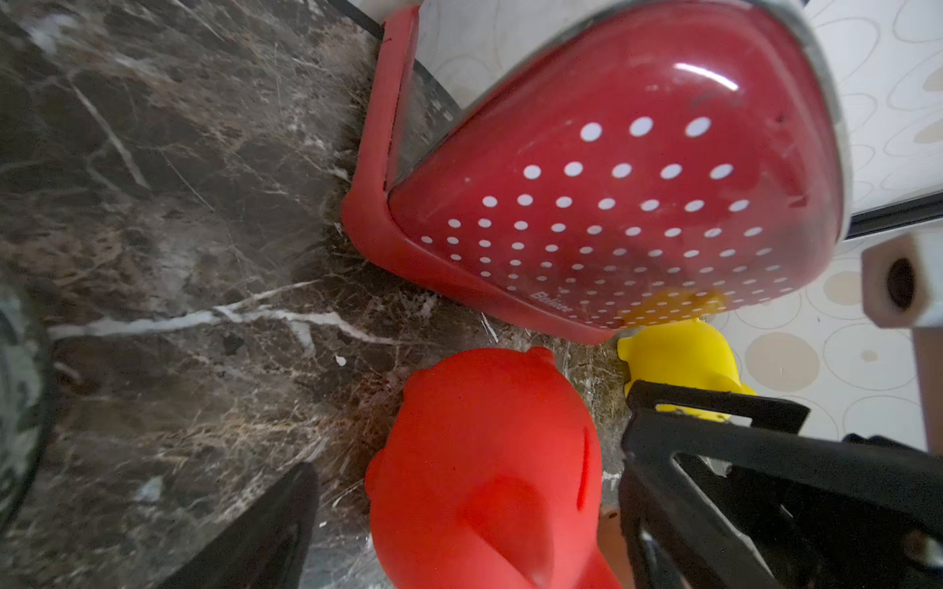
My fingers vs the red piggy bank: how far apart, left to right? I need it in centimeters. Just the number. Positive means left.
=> -0.7
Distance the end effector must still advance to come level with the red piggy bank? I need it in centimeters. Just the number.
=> 1.7
